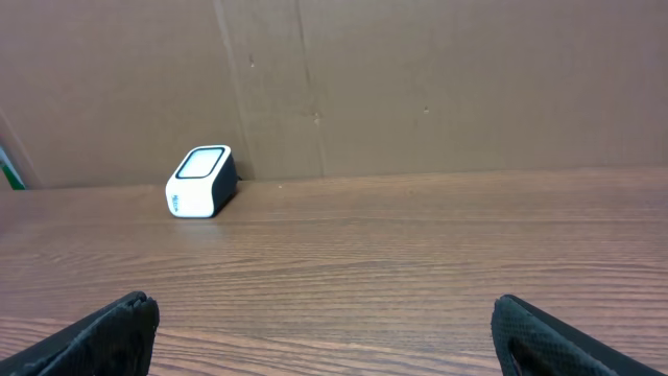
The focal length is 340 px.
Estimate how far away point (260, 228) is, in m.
0.519
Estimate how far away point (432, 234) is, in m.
0.444
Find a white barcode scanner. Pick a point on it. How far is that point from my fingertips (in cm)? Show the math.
Where the fingertips would meet: pixel (330, 311), depth ~ 9.5 cm
White barcode scanner: pixel (200, 189), depth ~ 55.5 cm
Ahead = object depth - fingertip depth = 55.5 - 9.5 = 46.0 cm
Right of the fingertips ~ -21.3 cm
Down from the fingertips ~ -3.0 cm
Total distance = sqrt(ahead**2 + right**2 + down**2) = sqrt(46.0**2 + (-21.3)**2 + (-3.0)**2) = 50.8 cm
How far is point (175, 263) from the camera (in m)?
0.463
